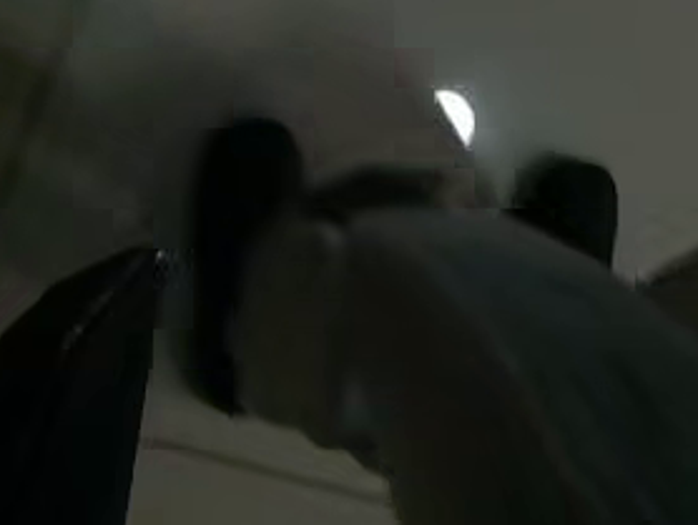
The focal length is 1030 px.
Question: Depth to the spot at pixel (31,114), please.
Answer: 58.1 cm

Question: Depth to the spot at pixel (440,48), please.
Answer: 64.6 cm

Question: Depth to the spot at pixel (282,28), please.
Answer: 61.2 cm

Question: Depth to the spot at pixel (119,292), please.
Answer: 10.2 cm

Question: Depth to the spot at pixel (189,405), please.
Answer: 64.0 cm

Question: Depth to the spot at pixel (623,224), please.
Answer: 70.6 cm

